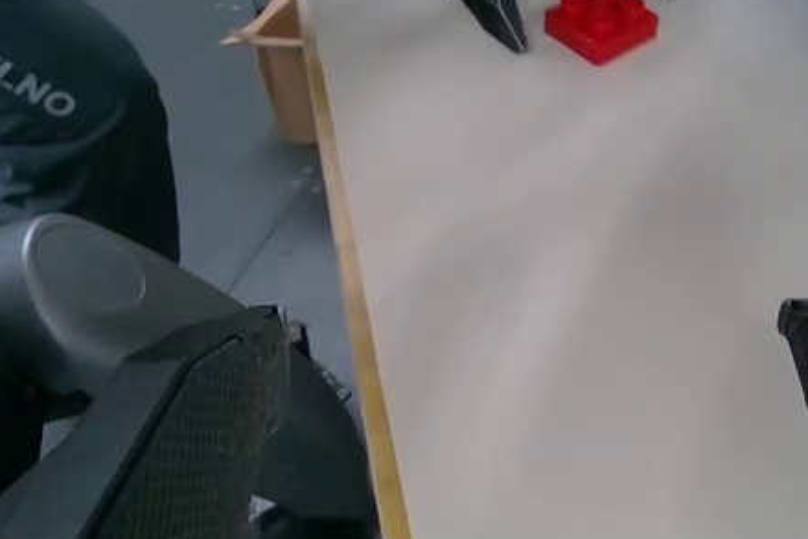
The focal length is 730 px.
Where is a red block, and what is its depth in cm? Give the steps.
Location: (600, 24)
Opposite edges: (561, 43), (643, 0)
Span in the image = sqrt((643 - 561)^2 + (43 - 0)^2) = 93 px
Physical span ≈ 3.4 cm
Depth = focal length * physical span / span in the image = 730 * 3.4 / 93 = 26.7 cm
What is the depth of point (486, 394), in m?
0.19
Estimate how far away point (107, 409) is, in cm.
6.7
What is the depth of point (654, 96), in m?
0.26
